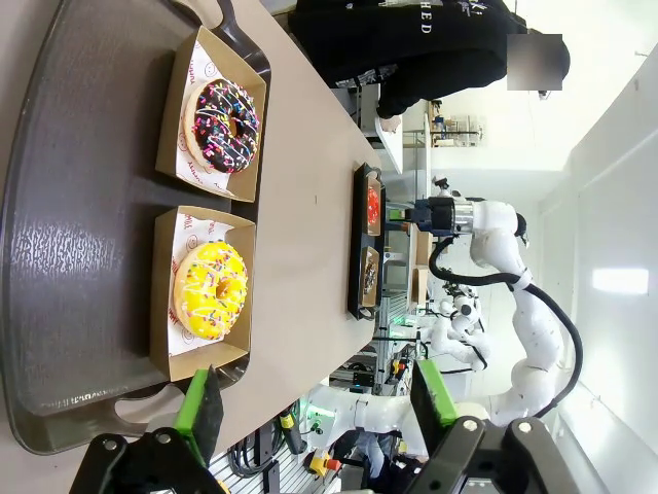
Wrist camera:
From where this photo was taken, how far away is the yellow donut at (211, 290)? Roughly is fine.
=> 32 centimetres
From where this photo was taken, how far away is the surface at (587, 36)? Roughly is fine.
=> 240 centimetres
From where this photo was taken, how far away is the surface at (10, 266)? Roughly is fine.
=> 17 centimetres
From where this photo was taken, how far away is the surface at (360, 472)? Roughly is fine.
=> 316 centimetres
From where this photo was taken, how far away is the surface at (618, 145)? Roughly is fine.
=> 256 centimetres
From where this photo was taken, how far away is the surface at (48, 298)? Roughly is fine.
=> 20 centimetres
